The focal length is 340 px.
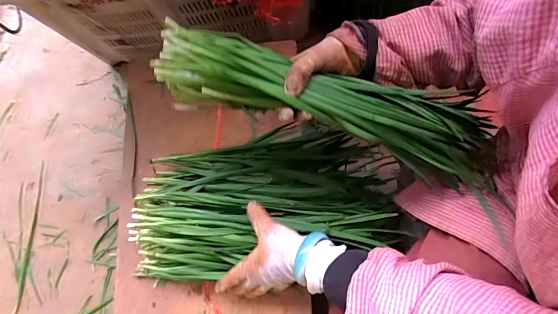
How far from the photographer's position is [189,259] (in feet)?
1.493

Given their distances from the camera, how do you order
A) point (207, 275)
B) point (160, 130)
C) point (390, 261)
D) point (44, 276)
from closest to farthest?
point (390, 261)
point (207, 275)
point (160, 130)
point (44, 276)

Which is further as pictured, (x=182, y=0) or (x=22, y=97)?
(x=22, y=97)

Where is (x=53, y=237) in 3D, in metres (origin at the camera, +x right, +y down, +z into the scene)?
(-0.550, 0.197, 0.828)

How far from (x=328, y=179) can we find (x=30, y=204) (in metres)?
0.795

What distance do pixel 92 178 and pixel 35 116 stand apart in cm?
25.2

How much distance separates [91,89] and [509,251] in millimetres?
973

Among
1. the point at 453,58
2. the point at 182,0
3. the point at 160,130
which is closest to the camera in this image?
the point at 453,58

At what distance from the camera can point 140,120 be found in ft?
1.840

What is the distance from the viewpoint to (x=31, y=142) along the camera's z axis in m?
0.891

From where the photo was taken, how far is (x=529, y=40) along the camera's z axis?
24.5cm

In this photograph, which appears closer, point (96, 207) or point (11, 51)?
point (96, 207)

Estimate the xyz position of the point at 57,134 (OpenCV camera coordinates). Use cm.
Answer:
(-58.6, -5.9, 89.5)

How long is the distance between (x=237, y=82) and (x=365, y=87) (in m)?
0.139

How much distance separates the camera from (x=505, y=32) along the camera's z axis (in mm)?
257

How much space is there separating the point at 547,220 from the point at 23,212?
40.84 inches

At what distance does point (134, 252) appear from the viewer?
513 mm

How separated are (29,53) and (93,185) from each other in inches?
17.36

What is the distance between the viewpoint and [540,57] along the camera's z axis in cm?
24.9

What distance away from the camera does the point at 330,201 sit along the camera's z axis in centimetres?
49.1

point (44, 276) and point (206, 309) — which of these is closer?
point (206, 309)

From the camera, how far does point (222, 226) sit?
17.61 inches

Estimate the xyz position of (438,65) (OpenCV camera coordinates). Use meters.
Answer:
(0.183, -0.104, 0.388)
